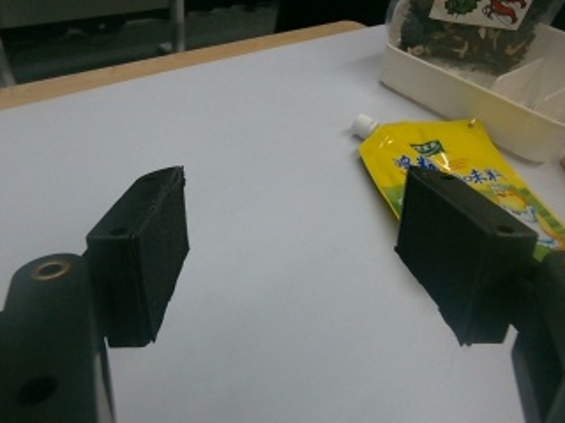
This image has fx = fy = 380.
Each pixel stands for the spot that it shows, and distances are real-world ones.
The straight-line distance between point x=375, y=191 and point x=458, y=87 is 0.18 metres.
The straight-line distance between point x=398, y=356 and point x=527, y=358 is 0.16 metres.
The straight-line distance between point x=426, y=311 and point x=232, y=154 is 0.20 metres.
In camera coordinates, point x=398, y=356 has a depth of 0.22 metres.
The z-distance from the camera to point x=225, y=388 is 0.19 metres.
